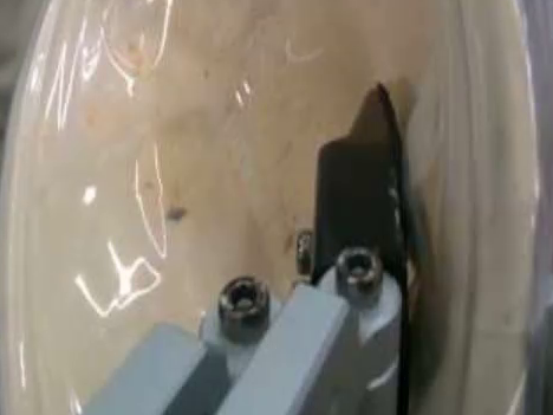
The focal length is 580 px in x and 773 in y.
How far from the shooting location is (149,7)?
20.2cm

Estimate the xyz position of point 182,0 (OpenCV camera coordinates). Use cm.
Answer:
(-3.2, -5.3, 19.9)

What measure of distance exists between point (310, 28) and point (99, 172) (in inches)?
3.16

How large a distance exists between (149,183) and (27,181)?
3.8cm

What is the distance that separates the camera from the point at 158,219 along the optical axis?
0.648 feet

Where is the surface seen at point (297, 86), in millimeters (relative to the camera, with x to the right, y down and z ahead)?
(7, -29, 180)

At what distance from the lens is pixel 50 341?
18.6 cm

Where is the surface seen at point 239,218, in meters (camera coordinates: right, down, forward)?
(-0.011, 0.002, 0.191)

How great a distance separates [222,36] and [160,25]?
0.076ft

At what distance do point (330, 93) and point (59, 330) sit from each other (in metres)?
0.10

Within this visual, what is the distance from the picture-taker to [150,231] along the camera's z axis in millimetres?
197

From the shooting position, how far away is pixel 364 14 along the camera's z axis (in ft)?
0.51

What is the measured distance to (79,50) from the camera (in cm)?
20.3

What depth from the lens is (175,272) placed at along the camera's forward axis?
192mm

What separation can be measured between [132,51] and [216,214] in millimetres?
53

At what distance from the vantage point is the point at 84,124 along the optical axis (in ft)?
0.66

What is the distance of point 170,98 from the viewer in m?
0.20
